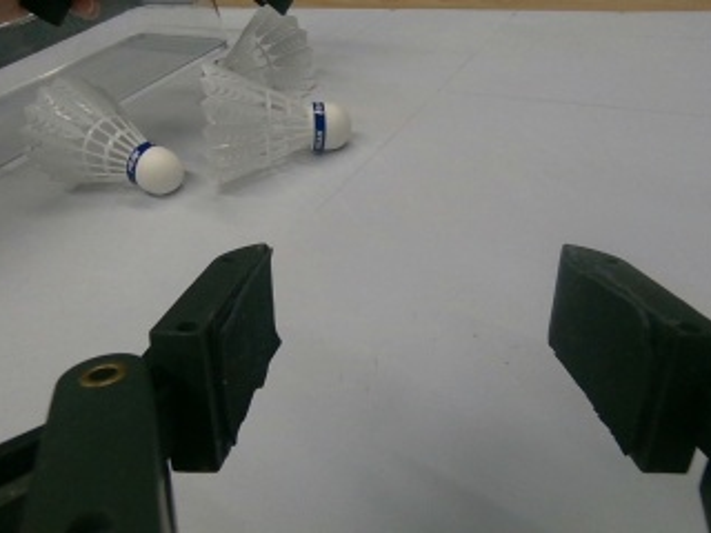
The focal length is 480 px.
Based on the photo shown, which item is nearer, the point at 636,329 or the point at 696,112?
the point at 636,329

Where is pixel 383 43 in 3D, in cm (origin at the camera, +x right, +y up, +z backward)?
(2.3, 18.1, -38.9)

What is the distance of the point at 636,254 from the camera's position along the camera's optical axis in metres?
0.181

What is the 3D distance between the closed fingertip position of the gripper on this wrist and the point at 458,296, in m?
0.074

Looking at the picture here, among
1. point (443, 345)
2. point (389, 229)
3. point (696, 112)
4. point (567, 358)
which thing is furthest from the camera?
point (696, 112)

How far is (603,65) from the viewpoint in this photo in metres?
0.299

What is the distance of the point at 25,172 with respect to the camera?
0.330 metres

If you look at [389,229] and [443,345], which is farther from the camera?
[389,229]

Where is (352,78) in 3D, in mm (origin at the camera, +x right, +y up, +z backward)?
(-2, 135, -348)

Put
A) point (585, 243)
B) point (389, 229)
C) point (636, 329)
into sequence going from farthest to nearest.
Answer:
point (389, 229), point (585, 243), point (636, 329)

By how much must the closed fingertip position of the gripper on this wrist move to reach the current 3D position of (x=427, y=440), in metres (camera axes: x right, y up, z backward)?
(0.008, -0.045, -0.030)

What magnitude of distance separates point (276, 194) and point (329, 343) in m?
0.107

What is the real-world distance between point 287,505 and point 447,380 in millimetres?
61

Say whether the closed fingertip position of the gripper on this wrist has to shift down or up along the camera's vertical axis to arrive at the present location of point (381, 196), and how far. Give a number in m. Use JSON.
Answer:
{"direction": "up", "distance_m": 0.041}

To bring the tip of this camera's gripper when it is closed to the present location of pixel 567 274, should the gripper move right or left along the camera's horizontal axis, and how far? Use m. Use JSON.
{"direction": "right", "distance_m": 0.028}

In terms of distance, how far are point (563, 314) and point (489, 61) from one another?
285 millimetres

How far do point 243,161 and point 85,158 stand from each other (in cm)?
8.9

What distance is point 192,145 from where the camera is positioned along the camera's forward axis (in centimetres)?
31.4

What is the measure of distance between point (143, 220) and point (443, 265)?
0.162 m

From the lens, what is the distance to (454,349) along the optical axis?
0.164 metres

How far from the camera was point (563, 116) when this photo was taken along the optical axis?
26.1 centimetres

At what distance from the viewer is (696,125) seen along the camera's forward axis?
23.5 cm

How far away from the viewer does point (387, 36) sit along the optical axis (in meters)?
0.399

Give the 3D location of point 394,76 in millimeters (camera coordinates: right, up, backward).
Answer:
(28, 133, -338)

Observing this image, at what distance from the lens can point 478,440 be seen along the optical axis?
0.457 ft

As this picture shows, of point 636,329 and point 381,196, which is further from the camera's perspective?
point 381,196

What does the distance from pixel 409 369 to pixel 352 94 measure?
0.740 ft
